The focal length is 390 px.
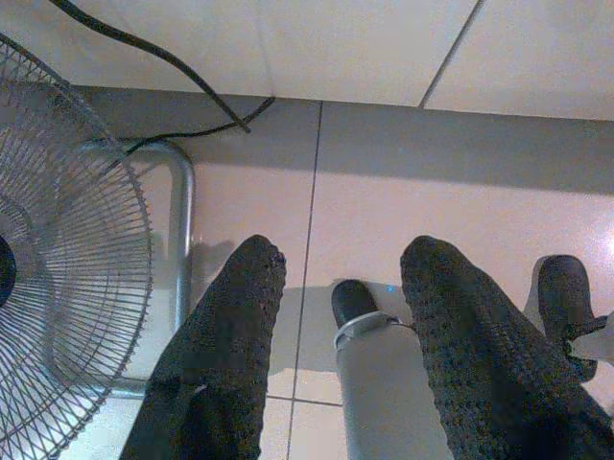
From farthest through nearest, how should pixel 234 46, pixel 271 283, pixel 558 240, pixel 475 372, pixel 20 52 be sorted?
pixel 558 240
pixel 234 46
pixel 20 52
pixel 271 283
pixel 475 372

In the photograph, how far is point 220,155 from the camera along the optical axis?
2.156 feet

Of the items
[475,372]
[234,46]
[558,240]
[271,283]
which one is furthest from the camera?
[558,240]

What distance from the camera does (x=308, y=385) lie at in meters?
0.642

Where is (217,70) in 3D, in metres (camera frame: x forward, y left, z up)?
(0.504, 0.120, 0.207)

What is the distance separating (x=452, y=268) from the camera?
0.264 feet

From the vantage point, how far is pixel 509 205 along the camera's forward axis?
24.03 inches

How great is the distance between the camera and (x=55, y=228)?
0.381m

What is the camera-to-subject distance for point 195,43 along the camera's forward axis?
44.3 centimetres

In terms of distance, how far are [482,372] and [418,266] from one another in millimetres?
31

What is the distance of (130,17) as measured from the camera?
0.393 meters

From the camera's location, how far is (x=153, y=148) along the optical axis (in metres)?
0.653

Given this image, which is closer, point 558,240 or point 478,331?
point 478,331

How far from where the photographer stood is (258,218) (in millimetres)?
652

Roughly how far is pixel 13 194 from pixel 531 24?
1.616 ft

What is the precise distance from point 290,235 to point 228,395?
0.588m

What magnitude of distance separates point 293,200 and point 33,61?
1.267ft

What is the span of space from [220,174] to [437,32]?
404mm

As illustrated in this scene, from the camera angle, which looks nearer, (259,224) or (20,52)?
(20,52)

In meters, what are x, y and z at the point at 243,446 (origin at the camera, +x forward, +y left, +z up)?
(0.066, 0.011, -0.037)

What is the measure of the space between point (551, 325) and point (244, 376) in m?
0.660

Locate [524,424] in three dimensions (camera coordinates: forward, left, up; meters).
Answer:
(0.056, -0.031, -0.028)

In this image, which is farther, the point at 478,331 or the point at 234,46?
the point at 234,46
